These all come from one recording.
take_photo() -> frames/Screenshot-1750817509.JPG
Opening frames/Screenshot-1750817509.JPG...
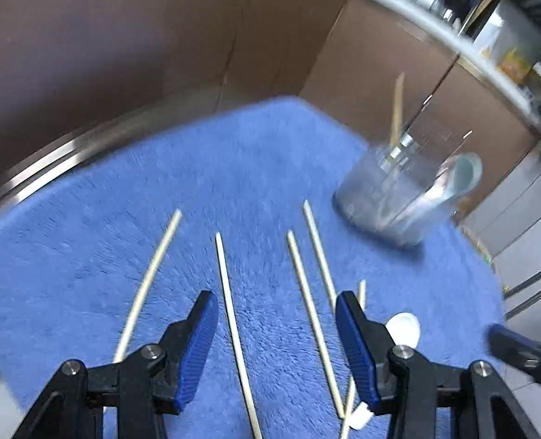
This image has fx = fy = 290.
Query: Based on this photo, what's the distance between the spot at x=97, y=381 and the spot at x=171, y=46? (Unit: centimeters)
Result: 45.7
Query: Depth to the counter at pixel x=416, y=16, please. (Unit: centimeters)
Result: 70.0
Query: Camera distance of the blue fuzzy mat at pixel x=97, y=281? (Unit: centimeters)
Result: 20.0
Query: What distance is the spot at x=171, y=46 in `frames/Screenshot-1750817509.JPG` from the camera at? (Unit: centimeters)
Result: 36.9
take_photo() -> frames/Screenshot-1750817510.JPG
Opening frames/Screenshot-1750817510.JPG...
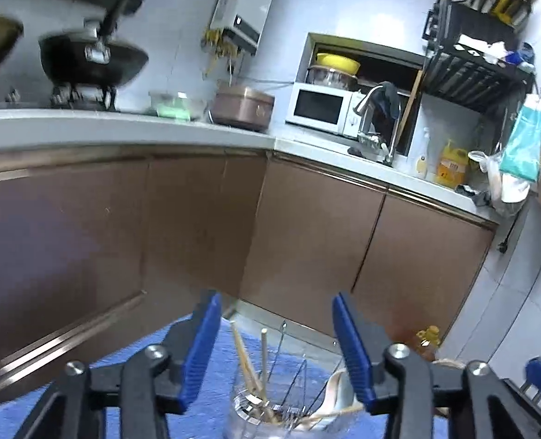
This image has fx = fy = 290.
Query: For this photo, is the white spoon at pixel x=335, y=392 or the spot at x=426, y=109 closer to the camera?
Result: white spoon at pixel x=335, y=392
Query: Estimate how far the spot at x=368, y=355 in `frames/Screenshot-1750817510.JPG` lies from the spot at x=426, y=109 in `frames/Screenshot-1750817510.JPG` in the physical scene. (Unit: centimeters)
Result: 153.5
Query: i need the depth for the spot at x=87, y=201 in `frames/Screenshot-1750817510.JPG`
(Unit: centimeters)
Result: 39.9
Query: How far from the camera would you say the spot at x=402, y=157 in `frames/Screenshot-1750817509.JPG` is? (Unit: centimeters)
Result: 28.7
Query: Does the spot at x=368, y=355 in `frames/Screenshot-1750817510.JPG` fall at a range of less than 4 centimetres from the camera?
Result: no
